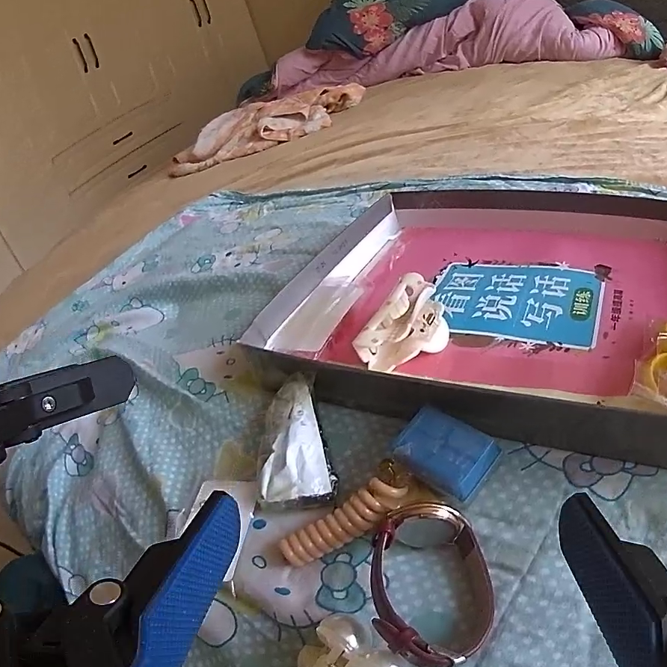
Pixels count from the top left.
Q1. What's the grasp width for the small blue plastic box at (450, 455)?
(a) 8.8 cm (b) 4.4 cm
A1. b

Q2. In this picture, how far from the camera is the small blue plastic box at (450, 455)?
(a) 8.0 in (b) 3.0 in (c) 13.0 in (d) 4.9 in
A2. a

